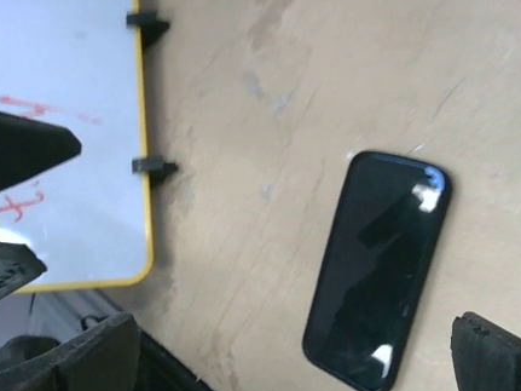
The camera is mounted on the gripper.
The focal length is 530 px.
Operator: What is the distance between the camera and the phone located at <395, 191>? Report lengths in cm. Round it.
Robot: 33 cm.
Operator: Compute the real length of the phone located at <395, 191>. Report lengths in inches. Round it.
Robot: 6 in.
